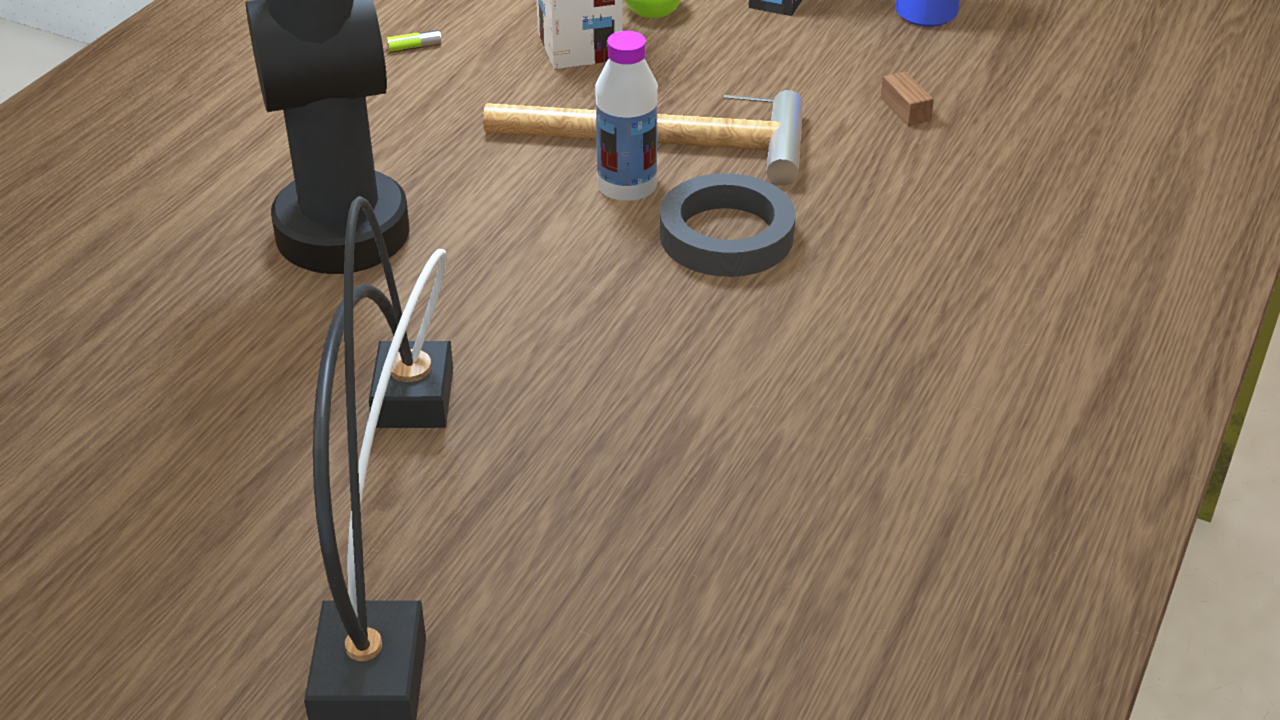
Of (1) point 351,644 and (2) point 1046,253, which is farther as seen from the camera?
(2) point 1046,253

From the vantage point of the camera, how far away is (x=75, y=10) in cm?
320.7

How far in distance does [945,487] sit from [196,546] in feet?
1.652

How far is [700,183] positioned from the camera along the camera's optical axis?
1.360 meters

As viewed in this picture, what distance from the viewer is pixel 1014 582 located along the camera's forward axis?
1.063 metres

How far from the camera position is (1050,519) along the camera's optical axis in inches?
43.52

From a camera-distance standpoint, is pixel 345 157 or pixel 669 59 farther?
pixel 669 59

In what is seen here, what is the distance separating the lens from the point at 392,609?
99.4 cm

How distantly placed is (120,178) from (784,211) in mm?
565

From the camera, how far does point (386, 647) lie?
3.189 feet

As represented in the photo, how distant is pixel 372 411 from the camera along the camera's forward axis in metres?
0.994

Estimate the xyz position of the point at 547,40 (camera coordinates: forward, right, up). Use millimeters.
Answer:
(1549, -87, 300)

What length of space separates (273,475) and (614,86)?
0.420m

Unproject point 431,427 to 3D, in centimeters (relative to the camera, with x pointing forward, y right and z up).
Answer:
(116.9, -14.8, -4.8)

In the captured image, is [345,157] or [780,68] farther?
[780,68]

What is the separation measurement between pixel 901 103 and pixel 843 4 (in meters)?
0.211

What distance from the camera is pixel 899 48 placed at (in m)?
1.573
